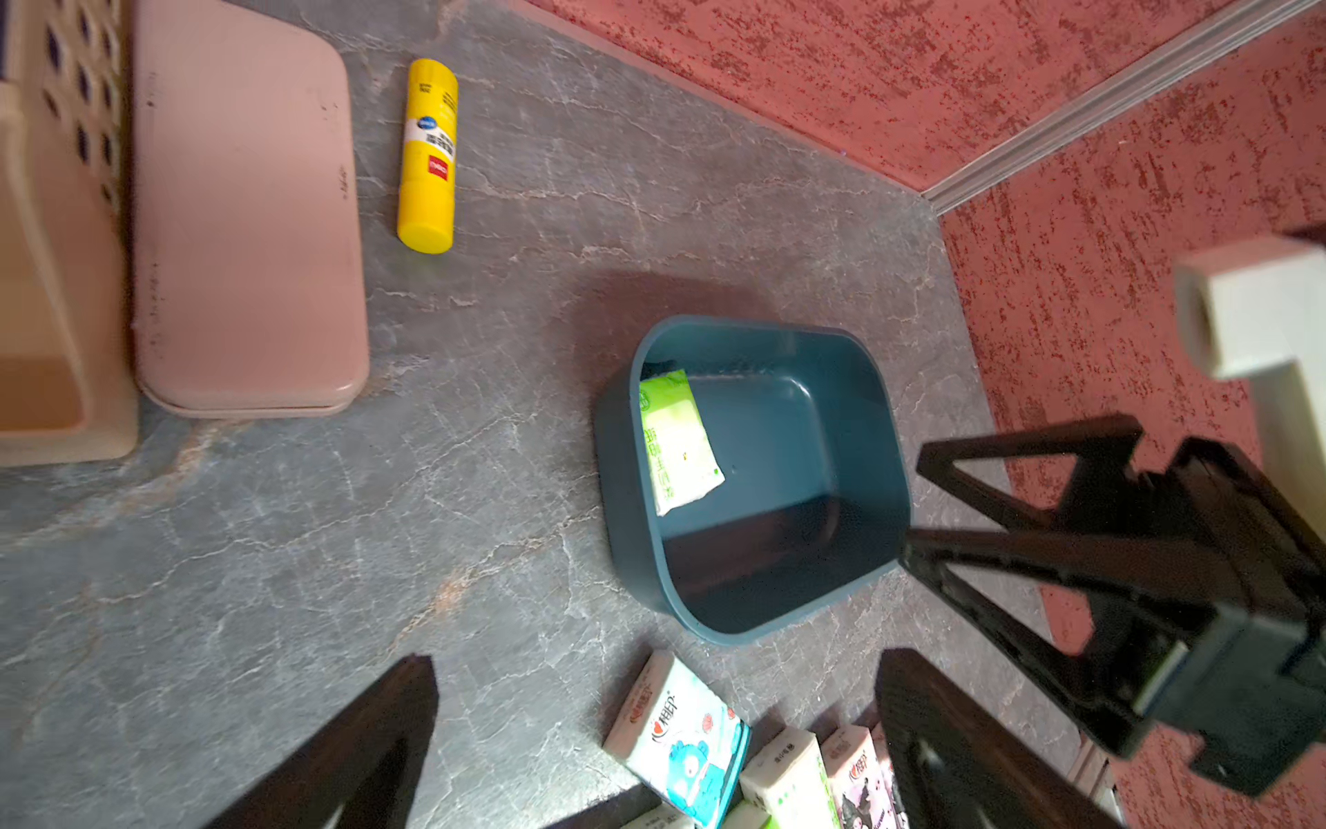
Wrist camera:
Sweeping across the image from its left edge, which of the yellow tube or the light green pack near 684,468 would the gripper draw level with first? the yellow tube
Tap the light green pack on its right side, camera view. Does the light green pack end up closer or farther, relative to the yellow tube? closer
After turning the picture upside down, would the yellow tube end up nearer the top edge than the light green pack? no
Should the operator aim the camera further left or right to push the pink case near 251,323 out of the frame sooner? right
